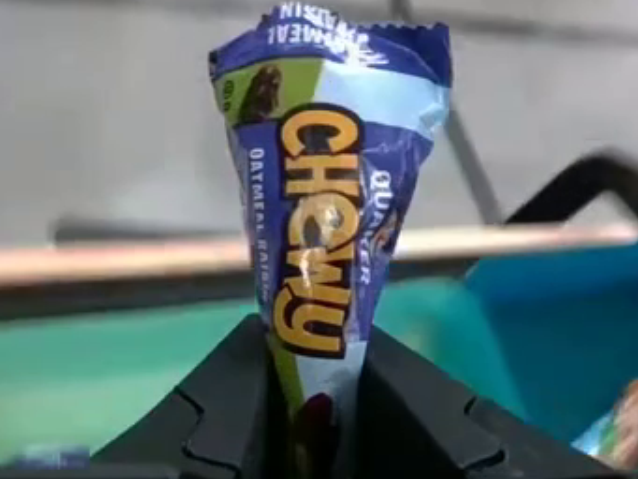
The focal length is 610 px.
Find the depth of the blue Chewy bar at <326, 229>. Roughly is fine.

8 cm

I'm wondering how far point <120, 154> is from the blue Chewy bar at <326, 229>. Roughly is fine.

135 cm

I'd like the distance from the camera to point <311, 313>. Roughly is fine.

8 cm

How far back from the lens is point <524, 358>? Roughly is fine.

42 cm

